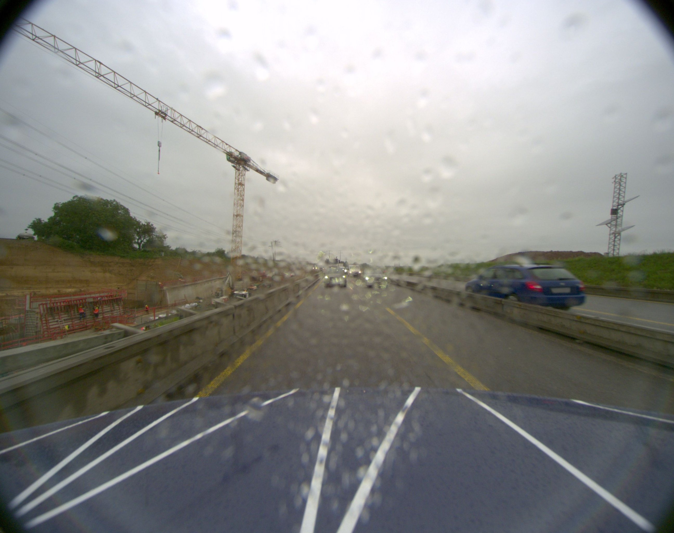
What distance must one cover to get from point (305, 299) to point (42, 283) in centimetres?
6370

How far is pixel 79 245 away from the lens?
180 ft

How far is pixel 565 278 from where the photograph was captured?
229 inches

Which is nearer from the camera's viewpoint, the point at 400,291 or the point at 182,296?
the point at 400,291

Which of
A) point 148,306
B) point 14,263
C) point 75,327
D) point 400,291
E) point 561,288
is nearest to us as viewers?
point 561,288

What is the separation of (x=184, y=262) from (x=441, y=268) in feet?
224

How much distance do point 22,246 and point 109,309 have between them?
31786 mm

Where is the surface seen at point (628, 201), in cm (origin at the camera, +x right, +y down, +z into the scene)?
(3210, -747, 2617)

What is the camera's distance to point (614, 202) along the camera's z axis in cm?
2777

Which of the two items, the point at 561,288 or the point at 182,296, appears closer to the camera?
the point at 561,288

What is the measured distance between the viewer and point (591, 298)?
5.20 m

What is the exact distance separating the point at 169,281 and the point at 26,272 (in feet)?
81.2

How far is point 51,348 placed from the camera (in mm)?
27623

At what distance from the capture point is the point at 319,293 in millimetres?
14818

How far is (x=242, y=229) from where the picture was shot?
5719 cm

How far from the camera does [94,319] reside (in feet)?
111

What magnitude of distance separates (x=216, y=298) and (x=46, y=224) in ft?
197

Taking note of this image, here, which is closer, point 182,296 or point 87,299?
point 87,299

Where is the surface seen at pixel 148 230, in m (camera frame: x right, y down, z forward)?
(-58.98, -11.97, 73.59)

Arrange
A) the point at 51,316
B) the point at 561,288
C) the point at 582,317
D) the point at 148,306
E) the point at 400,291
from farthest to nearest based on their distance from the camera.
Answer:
the point at 148,306, the point at 51,316, the point at 400,291, the point at 561,288, the point at 582,317

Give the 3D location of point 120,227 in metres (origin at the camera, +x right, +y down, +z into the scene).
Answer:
(-54.91, -10.39, 59.54)

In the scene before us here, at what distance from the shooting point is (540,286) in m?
6.49

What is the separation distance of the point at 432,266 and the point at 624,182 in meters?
30.1
